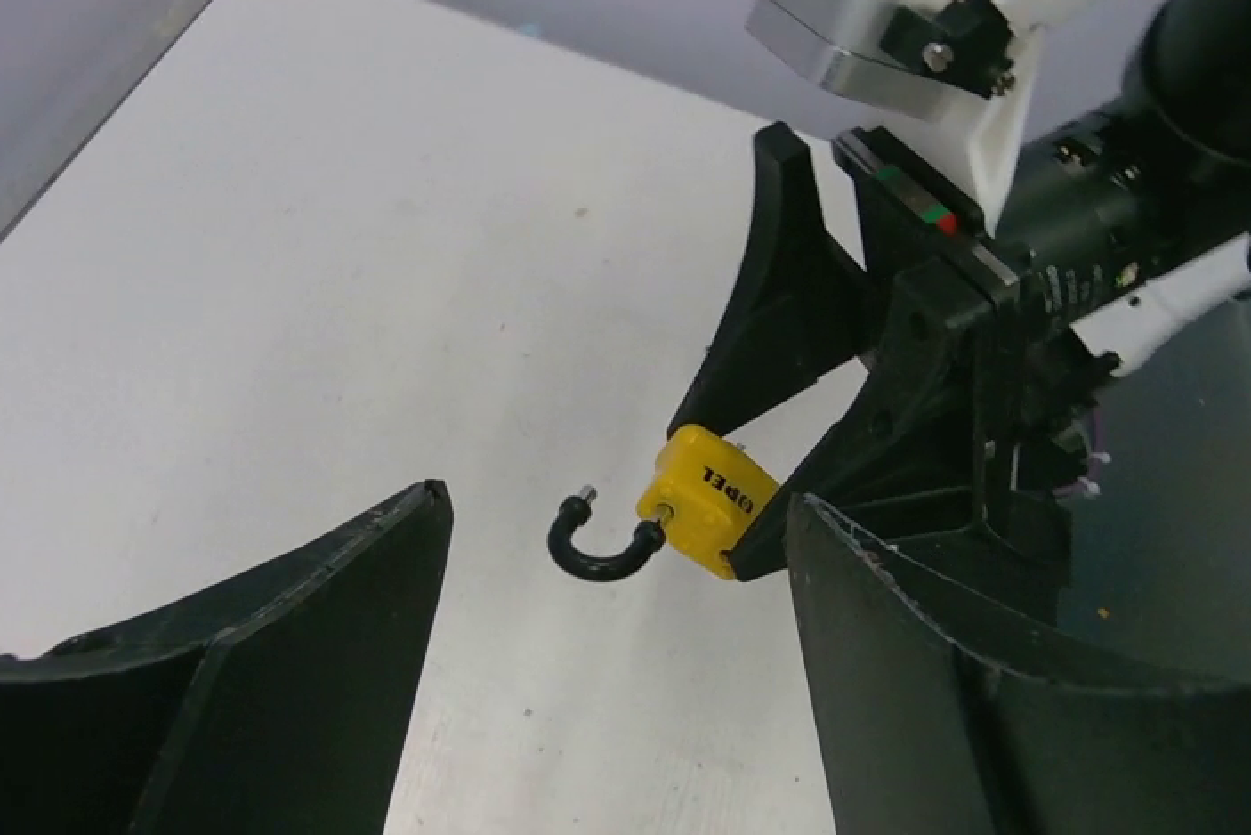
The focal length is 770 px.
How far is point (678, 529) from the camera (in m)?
0.265
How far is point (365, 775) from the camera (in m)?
0.110
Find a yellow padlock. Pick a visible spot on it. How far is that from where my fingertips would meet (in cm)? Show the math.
Where the fingertips would meet: at (613, 505), depth ≈ 14.9 cm
Yellow padlock: at (709, 492), depth ≈ 26.3 cm
Forward = object depth − fingertip depth = 26.3 − 14.9 = 11.4 cm
Right of the fingertips ≈ 2.9 cm
Down from the fingertips ≈ 0.9 cm
Distance = √(forward² + right² + down²) = √(11.4² + 2.9² + 0.9²) = 11.8 cm
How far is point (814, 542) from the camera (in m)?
0.125
